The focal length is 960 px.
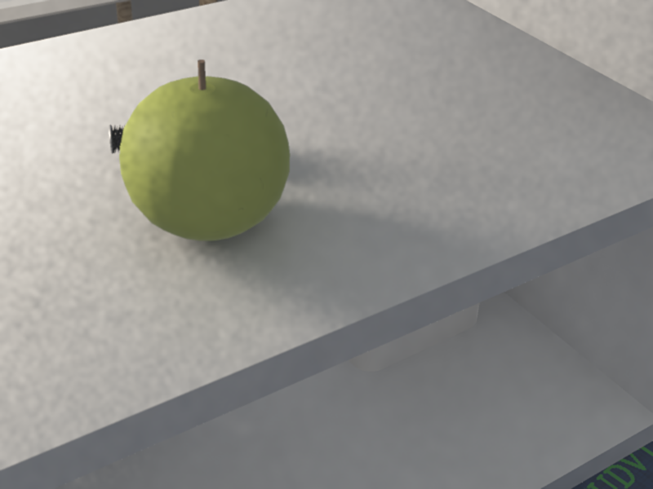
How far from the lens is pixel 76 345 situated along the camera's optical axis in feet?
0.99

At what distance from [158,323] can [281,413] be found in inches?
7.94

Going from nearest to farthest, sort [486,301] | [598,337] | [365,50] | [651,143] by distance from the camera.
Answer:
[651,143]
[365,50]
[598,337]
[486,301]

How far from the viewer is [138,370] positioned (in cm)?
29.4

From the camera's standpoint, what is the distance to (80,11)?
7.795ft

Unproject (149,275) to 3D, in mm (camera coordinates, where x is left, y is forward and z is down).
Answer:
(61, 331, 10)

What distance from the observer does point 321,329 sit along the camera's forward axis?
1.022ft

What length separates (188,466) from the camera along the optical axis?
470 millimetres

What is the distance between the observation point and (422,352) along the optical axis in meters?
0.54

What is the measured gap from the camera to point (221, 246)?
0.34 meters

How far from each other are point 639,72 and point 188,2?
6.986 feet

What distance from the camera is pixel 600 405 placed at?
0.51m

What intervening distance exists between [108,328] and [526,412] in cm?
27.2

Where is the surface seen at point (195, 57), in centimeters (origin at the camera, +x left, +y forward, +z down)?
(6.3, 46.5, -9.0)

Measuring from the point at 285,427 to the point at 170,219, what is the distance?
0.20 meters

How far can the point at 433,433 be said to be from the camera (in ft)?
1.62

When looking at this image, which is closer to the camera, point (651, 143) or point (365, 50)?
point (651, 143)

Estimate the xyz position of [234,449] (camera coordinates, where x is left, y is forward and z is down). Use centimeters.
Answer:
(4.6, 48.0, 10.2)

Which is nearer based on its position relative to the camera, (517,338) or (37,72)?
(37,72)

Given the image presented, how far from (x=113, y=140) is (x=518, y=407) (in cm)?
26.1

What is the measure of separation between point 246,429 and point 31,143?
0.18 meters

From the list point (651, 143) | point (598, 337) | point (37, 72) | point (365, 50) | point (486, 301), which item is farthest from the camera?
point (486, 301)
